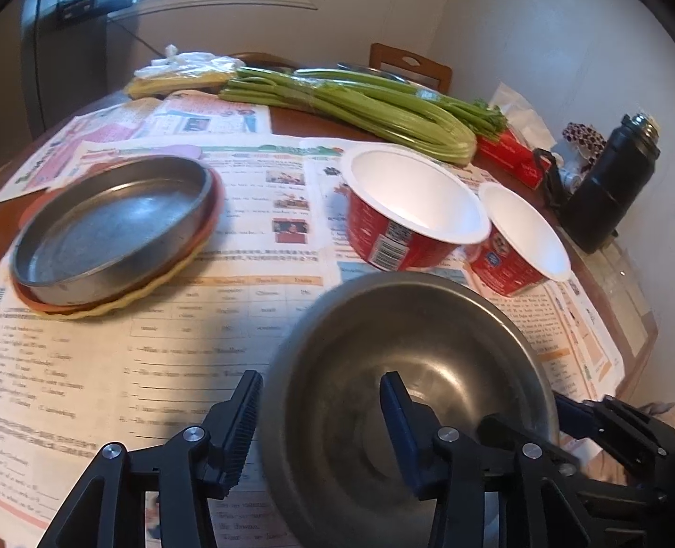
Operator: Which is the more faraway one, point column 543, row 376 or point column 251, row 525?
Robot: point column 543, row 376
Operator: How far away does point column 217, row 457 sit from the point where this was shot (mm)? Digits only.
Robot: 63
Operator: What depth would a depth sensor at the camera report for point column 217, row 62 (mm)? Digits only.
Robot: 412
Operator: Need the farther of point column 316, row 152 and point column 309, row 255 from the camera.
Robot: point column 316, row 152
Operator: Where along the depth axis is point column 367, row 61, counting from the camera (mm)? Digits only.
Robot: 1143
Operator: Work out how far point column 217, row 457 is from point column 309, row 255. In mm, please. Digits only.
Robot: 143
